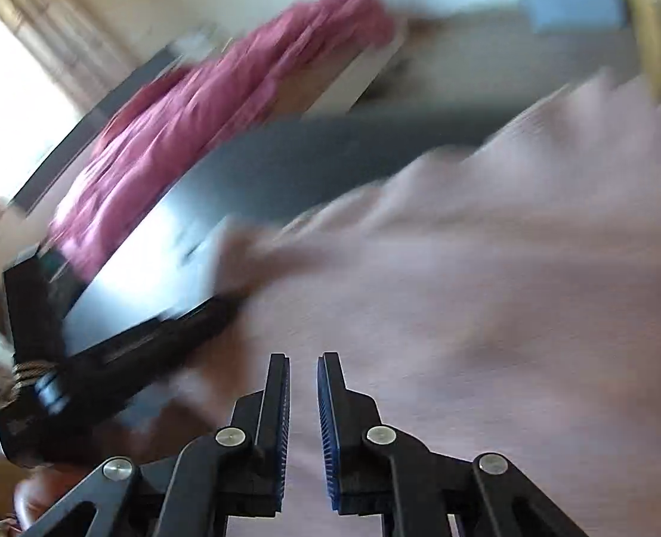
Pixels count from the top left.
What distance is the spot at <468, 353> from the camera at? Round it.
6 inches

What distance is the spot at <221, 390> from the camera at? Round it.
8 inches

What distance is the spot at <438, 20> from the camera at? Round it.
72 inches

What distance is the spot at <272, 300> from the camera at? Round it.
9 inches

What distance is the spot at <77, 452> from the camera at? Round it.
6 inches

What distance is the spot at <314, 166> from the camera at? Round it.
13 inches

